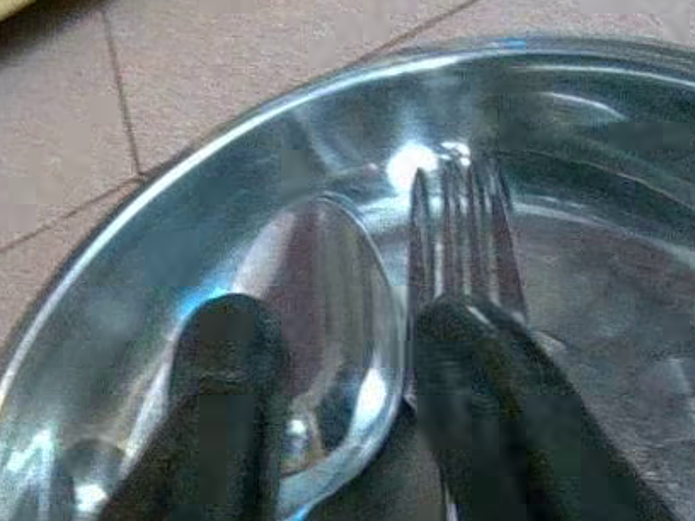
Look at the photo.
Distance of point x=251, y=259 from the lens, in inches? 5.9 in
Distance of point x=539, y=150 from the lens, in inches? 5.6 in
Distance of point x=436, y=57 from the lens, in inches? 5.6 in
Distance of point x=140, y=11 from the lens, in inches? 9.7 in
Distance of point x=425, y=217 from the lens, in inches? 5.7 in
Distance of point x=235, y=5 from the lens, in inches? 9.1 in
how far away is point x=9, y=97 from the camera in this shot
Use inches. 9.6 in
